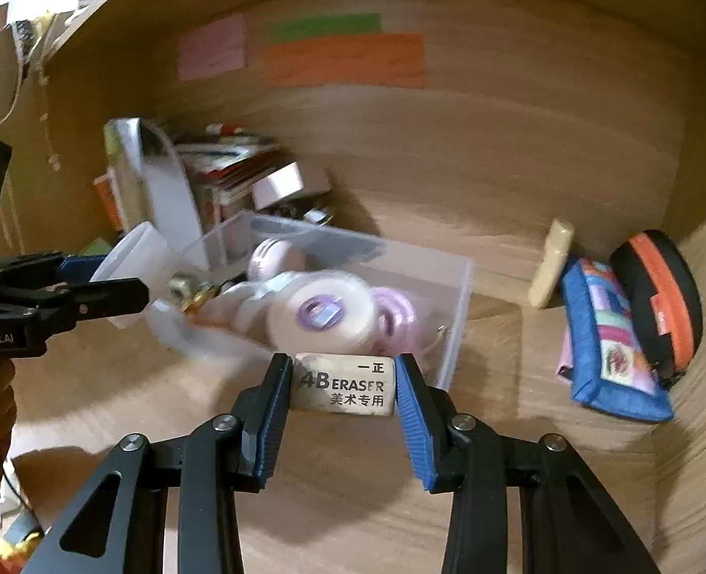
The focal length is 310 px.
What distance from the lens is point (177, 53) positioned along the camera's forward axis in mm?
343

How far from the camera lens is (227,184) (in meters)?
0.328

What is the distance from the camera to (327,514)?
166 millimetres

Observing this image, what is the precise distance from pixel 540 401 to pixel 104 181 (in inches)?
25.09

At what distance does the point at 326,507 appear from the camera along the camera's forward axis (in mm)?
170

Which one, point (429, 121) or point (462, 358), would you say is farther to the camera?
point (429, 121)

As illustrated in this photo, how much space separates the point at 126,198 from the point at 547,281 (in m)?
0.543

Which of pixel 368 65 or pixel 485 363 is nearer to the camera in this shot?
pixel 485 363

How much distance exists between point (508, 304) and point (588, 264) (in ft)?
0.348

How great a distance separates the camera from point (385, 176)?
365mm

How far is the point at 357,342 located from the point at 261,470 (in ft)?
0.361

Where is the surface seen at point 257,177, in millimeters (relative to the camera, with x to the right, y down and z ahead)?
(-121, -140, 372)

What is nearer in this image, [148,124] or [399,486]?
[399,486]

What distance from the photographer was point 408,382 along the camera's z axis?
0.099m

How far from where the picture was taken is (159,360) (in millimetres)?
262

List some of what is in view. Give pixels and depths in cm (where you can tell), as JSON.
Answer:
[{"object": "blue pencil pouch", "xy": [611, 334]}, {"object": "orange-black case", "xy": [661, 299]}, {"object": "lid", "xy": [137, 263], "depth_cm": 14.1}, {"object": "cream tube", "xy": [552, 263], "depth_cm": 28.1}, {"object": "bin", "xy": [453, 314]}]

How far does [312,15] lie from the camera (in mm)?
267

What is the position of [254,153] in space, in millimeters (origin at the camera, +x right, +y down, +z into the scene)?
(-117, -160, 340)
